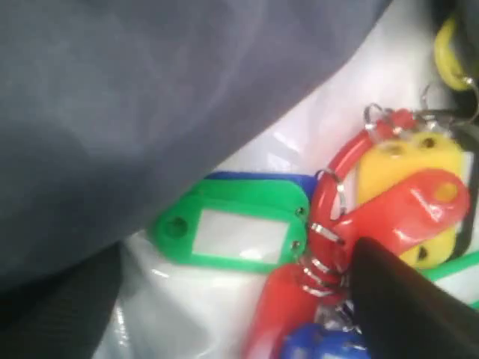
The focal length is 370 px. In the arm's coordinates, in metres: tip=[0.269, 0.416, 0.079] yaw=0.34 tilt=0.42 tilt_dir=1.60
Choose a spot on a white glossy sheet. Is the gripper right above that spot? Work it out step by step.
White glossy sheet: at (187, 321)
Where the gripper would land: (236, 261)
Offset right in the image ≈ -0.015 m
Offset up in the image ≈ -0.013 m
Image right, in the arm's axes = (cos(yaw), sin(yaw)) = (cos(0.34), sin(0.34)) = (0.943, 0.333)
Image up, in the arm's axes = (-sin(yaw), cos(yaw)) = (-0.333, 0.943)
Move = offset right * image right + offset up * image up = -0.015 * (0.943, 0.333) + (-0.013) * (-0.333, 0.943) = (-0.010, -0.017) m
Target = tip + move = (0.269, 0.416) + (-0.010, -0.017) = (0.259, 0.399) m
Length of the move = sqrt((-0.010)^2 + (-0.017)^2) = 0.01972 m
Lined up (within 0.02 m)? 0.01972 < 0.02, so yes
